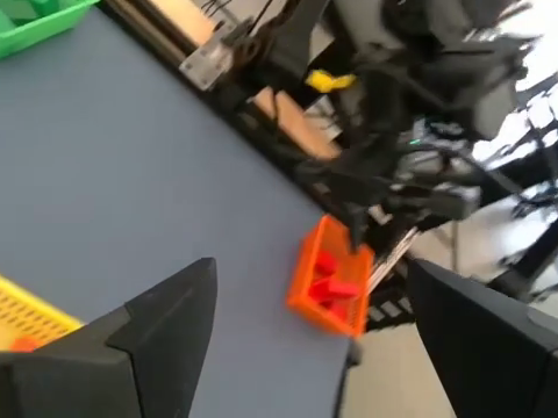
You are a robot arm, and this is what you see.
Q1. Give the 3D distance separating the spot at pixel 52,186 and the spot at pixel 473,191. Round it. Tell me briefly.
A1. About 16in.

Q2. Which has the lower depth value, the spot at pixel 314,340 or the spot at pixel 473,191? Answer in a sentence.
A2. It's the spot at pixel 473,191.

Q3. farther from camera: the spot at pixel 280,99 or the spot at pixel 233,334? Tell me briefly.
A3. The spot at pixel 280,99, by depth.

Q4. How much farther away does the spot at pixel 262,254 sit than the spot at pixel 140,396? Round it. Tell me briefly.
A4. By about 19in.

